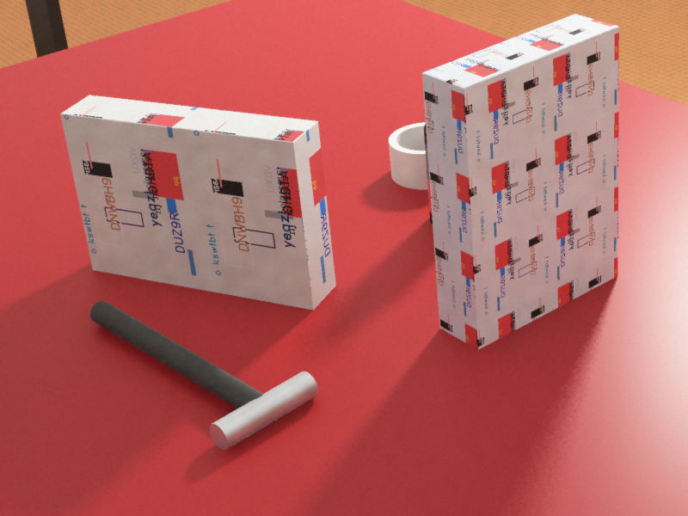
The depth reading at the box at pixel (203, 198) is 1.46 meters.
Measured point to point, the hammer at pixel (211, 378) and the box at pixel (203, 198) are 0.22 meters apart.
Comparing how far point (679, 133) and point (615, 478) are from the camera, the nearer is point (615, 478).
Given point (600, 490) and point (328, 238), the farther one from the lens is point (328, 238).
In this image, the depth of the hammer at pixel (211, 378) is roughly 1.33 meters.
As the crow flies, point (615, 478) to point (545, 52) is 0.40 meters.
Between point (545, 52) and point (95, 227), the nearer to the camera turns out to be point (545, 52).
